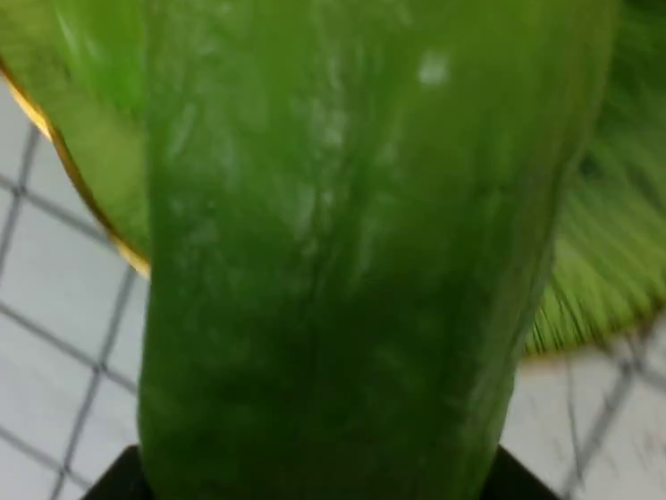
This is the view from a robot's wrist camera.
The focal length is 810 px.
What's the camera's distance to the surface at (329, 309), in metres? 0.078 metres.
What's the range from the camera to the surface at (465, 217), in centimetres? 7.6 centimetres.
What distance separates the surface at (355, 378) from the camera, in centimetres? 8.0 centimetres.
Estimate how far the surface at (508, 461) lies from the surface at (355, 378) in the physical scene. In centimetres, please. 3.7 centimetres.
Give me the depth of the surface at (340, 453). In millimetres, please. 83 millimetres.
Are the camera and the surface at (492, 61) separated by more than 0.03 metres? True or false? True.
